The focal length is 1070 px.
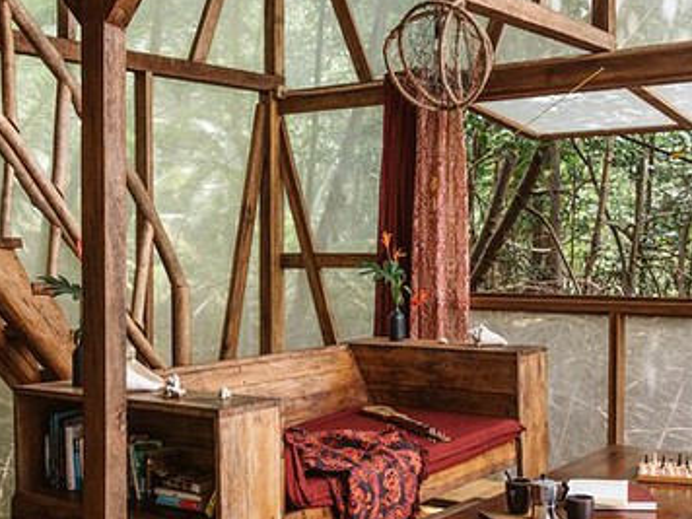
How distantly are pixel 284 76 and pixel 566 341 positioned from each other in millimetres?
2601

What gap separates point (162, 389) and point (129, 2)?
136 cm

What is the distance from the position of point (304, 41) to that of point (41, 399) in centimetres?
418

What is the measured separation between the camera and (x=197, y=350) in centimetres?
679

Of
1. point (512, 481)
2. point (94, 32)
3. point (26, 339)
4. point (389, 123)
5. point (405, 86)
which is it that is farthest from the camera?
point (389, 123)

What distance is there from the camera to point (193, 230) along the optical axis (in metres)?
6.76

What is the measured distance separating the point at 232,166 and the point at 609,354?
2670 mm

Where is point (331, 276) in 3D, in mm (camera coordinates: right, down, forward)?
(-103, 122, 7269)

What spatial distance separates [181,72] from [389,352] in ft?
7.39

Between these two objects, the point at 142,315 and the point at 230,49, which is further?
the point at 230,49

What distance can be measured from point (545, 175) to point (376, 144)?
3.64 ft

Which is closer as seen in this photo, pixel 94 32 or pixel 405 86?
pixel 94 32

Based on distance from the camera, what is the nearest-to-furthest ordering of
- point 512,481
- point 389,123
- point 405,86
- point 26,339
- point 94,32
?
1. point 94,32
2. point 512,481
3. point 26,339
4. point 405,86
5. point 389,123

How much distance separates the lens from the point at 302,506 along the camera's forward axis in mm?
3670

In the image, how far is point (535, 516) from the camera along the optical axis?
3526mm

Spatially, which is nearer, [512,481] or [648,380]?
[512,481]

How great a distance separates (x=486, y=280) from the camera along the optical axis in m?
6.84

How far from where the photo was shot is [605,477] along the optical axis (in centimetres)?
416

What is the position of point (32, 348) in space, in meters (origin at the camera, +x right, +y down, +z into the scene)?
(-1.38, 0.39, 4.60)

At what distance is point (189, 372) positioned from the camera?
4.23m

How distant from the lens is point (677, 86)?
5713 millimetres

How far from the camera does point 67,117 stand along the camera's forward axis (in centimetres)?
502

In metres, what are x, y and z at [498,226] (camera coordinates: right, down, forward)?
(0.95, -0.20, 6.85)
